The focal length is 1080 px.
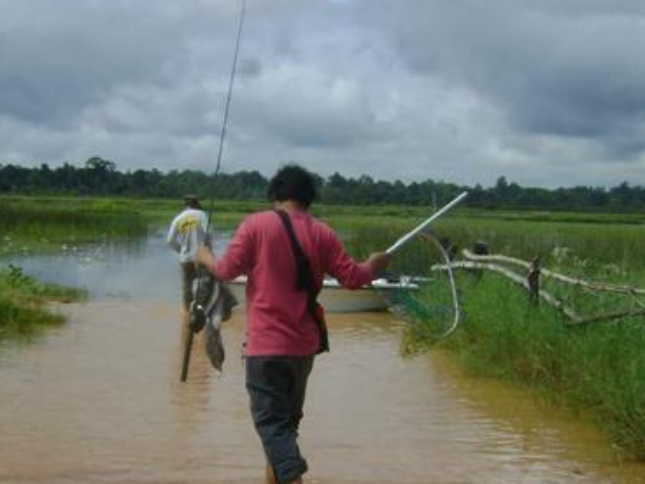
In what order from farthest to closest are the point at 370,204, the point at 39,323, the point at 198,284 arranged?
the point at 370,204 → the point at 39,323 → the point at 198,284

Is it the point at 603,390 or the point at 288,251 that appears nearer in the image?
the point at 288,251

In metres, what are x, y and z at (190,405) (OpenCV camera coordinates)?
(-1.14, 1.42, 9.18)

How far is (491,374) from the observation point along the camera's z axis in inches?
449

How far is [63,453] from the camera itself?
710cm

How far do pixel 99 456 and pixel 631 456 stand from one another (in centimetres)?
369

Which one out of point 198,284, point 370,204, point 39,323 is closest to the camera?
point 198,284

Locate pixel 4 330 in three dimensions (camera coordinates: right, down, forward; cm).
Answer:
(-401, 111, 1322)

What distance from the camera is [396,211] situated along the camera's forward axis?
194ft

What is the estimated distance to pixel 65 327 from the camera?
14.5 metres

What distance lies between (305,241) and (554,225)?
39.7m

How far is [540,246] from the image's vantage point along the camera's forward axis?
25.1 m

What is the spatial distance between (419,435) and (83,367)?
4139 millimetres

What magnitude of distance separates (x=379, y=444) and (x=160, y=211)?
5270cm

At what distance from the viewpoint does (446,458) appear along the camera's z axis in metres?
7.69

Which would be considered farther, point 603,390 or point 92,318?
point 92,318

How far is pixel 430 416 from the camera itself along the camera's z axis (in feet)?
30.5

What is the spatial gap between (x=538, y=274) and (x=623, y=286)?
8.35 feet

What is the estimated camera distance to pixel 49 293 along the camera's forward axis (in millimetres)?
17924

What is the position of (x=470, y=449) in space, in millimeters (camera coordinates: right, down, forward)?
(1086, 1536, 8017)

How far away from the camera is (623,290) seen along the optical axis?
351 inches

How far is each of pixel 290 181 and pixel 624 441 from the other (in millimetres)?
3656

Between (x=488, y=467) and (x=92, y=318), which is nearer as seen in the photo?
(x=488, y=467)
